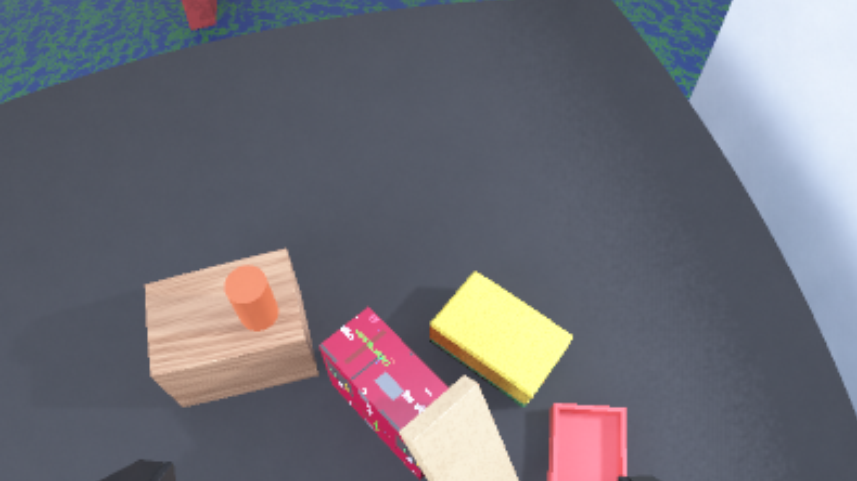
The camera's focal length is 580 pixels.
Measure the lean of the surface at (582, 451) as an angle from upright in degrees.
90°
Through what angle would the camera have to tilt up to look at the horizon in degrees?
56°
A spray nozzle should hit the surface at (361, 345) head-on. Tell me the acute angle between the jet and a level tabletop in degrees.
90°
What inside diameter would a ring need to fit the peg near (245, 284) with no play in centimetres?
2.7 centimeters
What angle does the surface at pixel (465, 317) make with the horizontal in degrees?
0°
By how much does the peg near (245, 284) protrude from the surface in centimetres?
3.9 centimeters
